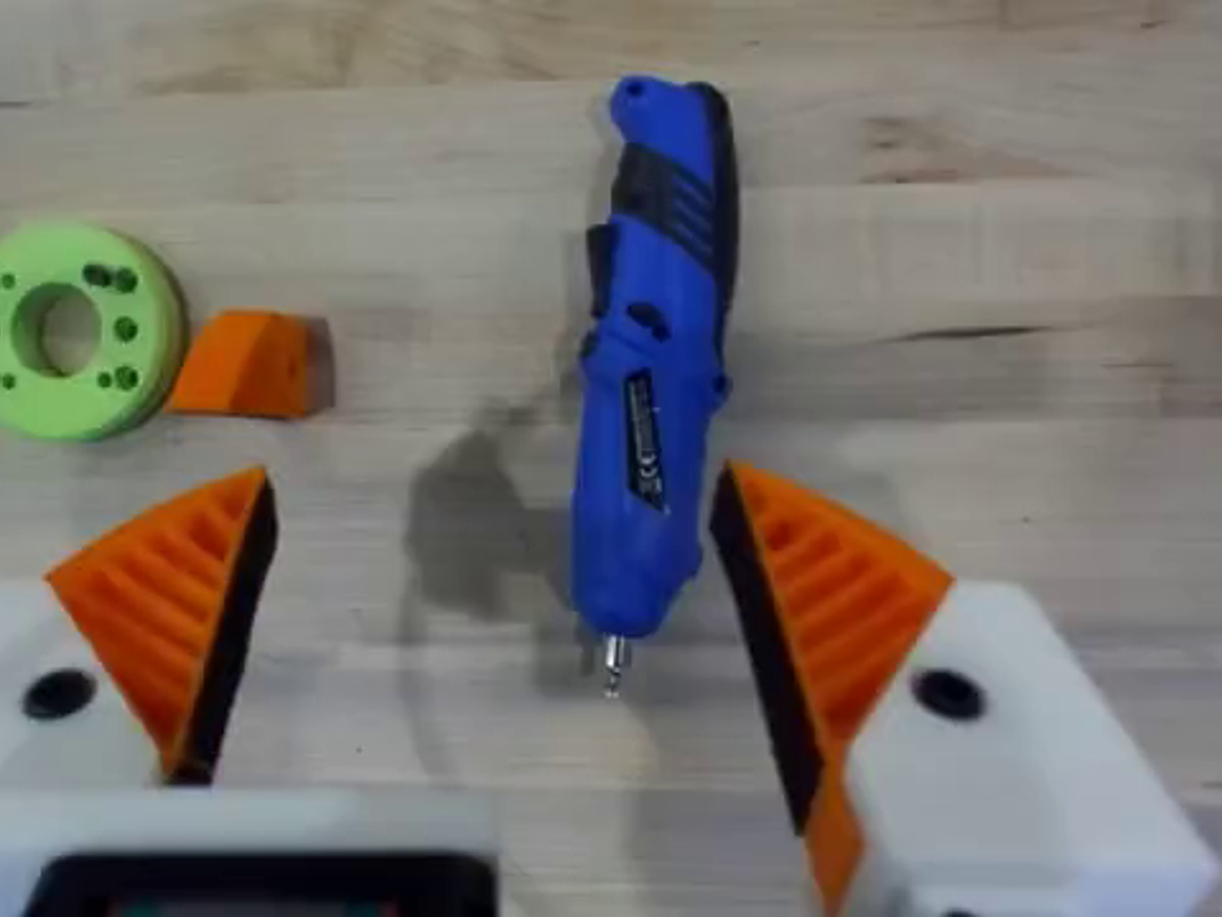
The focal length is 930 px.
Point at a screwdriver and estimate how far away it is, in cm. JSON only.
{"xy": [663, 250], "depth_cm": 33.0}
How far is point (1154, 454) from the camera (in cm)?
35.2
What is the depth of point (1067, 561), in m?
0.35
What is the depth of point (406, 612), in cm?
37.8
